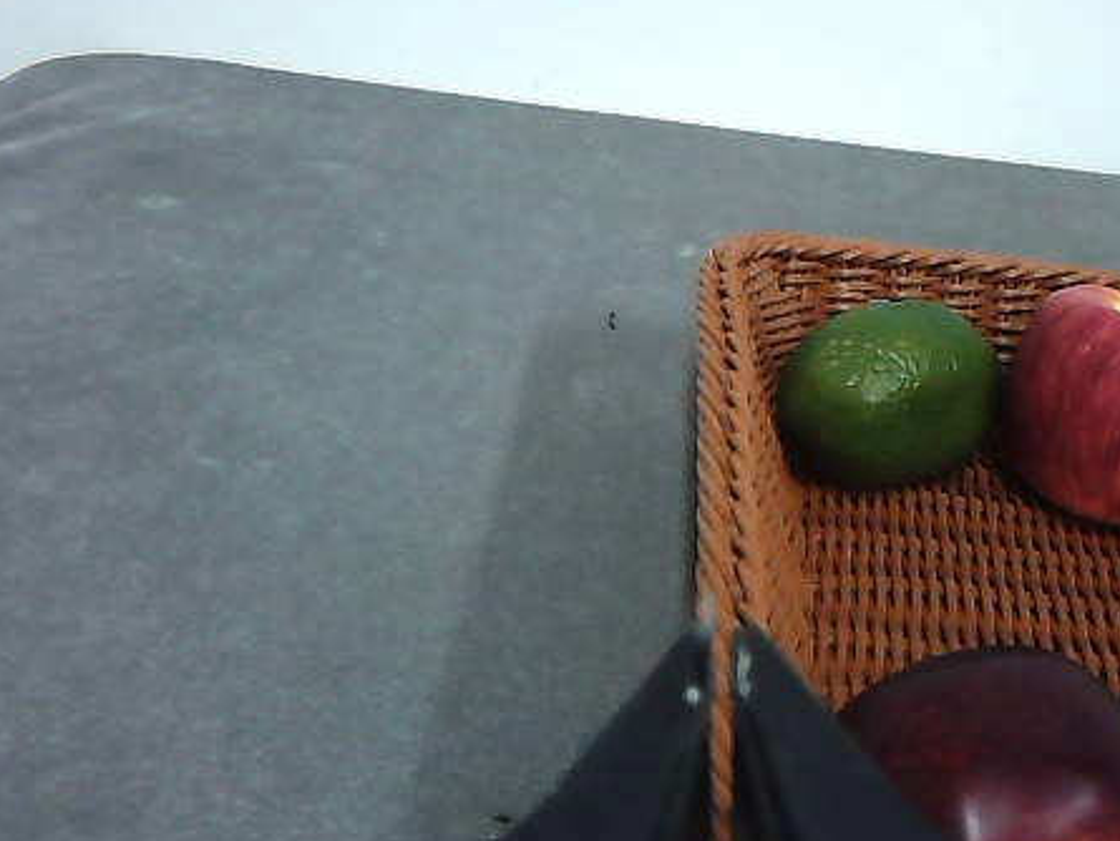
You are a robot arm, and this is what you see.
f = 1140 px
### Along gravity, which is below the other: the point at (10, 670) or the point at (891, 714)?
the point at (10, 670)

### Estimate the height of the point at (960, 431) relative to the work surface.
approximately 1.5 inches

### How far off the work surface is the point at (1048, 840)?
approximately 2.5 inches

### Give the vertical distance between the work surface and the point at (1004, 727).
approximately 2.7 inches

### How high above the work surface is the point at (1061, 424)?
approximately 2.0 inches

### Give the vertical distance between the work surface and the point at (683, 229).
approximately 0.0 inches

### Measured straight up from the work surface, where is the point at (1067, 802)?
approximately 2.6 inches

